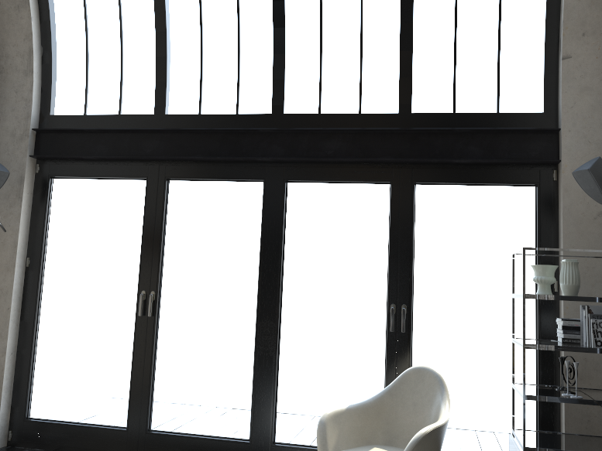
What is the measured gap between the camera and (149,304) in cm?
550

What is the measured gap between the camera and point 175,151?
220 inches

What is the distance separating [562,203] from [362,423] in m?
2.10

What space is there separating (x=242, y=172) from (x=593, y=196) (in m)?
2.59

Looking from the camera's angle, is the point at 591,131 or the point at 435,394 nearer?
the point at 435,394

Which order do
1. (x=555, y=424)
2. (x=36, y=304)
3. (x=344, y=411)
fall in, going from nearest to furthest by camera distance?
(x=344, y=411) → (x=555, y=424) → (x=36, y=304)

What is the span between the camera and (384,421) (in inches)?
176

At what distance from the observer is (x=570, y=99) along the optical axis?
4.97 meters

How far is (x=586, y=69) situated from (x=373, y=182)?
5.73 ft

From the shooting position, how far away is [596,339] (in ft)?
13.4

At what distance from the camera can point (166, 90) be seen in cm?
568

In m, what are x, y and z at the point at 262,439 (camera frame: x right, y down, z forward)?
(-0.29, 1.62, 5.28)

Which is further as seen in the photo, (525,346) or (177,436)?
(177,436)

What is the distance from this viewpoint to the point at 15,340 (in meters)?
5.72

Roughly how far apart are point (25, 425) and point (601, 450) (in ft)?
14.1

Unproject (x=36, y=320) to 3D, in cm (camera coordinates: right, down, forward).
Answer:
(-221, 79, 572)

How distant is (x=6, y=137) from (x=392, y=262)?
3429 millimetres

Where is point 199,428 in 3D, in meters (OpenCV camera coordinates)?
(-0.99, 1.98, 6.80)

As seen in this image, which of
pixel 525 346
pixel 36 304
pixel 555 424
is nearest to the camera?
pixel 525 346

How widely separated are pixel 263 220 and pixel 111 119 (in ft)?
5.26

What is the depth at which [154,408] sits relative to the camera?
7.65 meters

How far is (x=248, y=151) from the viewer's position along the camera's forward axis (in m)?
5.48

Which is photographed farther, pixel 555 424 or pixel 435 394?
pixel 555 424
